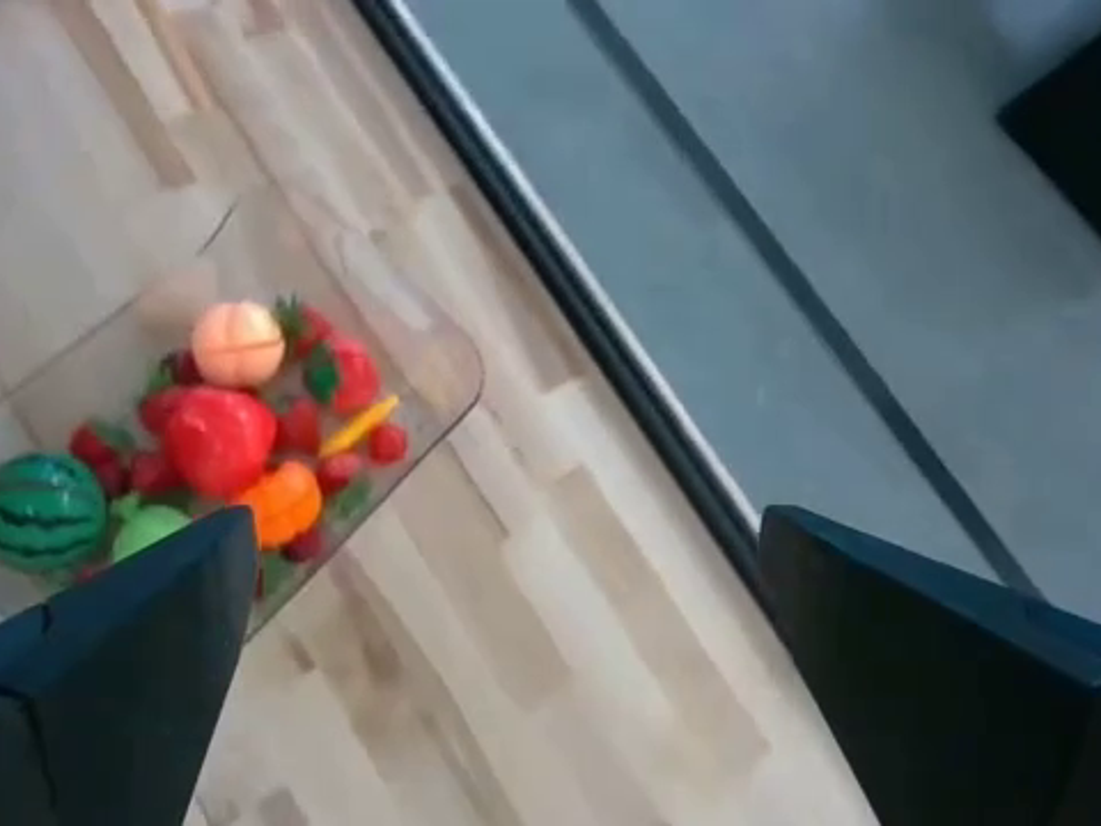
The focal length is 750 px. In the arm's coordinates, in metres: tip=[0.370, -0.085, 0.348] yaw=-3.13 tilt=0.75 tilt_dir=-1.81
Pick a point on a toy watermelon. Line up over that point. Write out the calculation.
Toy watermelon: at (37, 508)
Going straight down, the gripper lands at: (342, 652)
Offset right in the image ≈ -0.157 m
Offset up in the image ≈ 0.062 m
Image right, in the arm's axes = (cos(yaw), sin(yaw)) = (cos(-3.13), sin(-3.13)) = (-1.000, -0.012)
Image up, in the arm's axes = (-sin(yaw), cos(yaw)) = (0.012, -1.000)
Move = offset right × image right + offset up × image up = -0.157 × (-1.000, -0.012) + 0.062 × (0.012, -1.000) = (0.158, -0.060) m
Target = tip + move = (0.370, -0.085) + (0.158, -0.060) = (0.528, -0.145) m
Length of the move = √(0.158² + (-0.060)²) = 0.169 m
Lined up already (within 0.02 m)? 0.169 ≥ 0.02, so no
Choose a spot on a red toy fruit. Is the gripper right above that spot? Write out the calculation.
Red toy fruit: at (221, 423)
Going straight down, the gripper lands at: (342, 652)
Offset right in the image ≈ -0.076 m
Offset up in the image ≈ 0.114 m
Image right, in the arm's axes = (cos(yaw), sin(yaw)) = (cos(-3.13), sin(-3.13)) = (-1.000, -0.012)
Image up, in the arm's axes = (-sin(yaw), cos(yaw)) = (0.012, -1.000)
Move = offset right × image right + offset up × image up = -0.076 × (-1.000, -0.012) + 0.114 × (0.012, -1.000) = (0.077, -0.113) m
Target = tip + move = (0.370, -0.085) + (0.077, -0.113) = (0.447, -0.198) m
Length of the move = √(0.077² + (-0.113)²) = 0.137 m
Lined up (within 0.02 m)? 0.137 ≥ 0.02, so no
